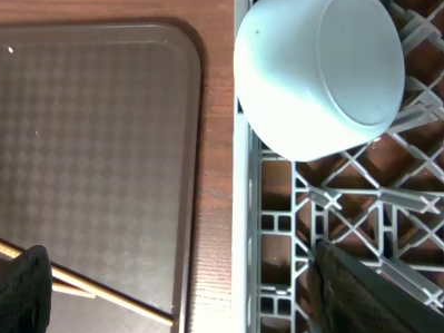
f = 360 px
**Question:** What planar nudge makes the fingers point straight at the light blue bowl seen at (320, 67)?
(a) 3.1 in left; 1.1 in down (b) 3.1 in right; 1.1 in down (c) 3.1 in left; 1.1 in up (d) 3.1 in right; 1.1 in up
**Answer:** (d)

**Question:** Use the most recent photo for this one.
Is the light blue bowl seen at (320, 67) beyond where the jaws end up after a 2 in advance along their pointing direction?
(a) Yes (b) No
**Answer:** (a)

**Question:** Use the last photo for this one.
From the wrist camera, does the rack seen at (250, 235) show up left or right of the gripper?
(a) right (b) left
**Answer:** (a)

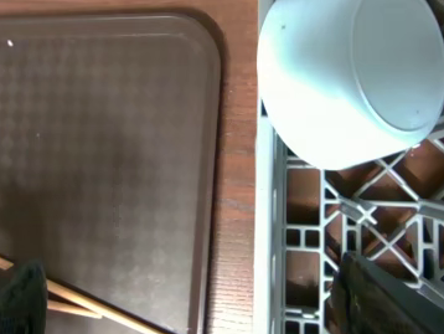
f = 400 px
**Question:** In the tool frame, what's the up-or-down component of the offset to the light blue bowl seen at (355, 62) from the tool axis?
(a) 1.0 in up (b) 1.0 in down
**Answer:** (a)

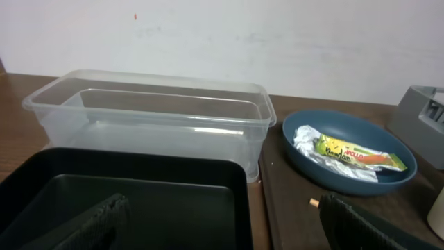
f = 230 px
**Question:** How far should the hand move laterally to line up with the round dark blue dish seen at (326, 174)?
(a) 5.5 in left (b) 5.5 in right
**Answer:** (b)

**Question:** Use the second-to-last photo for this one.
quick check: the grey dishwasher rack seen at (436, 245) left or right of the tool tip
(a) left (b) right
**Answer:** (b)

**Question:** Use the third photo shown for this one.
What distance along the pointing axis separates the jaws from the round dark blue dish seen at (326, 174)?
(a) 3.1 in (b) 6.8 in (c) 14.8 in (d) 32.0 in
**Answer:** (b)

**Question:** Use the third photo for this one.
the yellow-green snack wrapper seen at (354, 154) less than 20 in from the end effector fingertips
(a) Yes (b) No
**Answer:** (a)

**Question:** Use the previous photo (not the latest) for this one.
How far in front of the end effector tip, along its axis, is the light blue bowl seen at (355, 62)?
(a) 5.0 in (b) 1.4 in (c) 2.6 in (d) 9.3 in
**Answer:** (a)

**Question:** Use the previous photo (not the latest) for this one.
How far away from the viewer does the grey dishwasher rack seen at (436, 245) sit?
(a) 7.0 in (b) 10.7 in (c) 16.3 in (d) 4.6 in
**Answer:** (b)

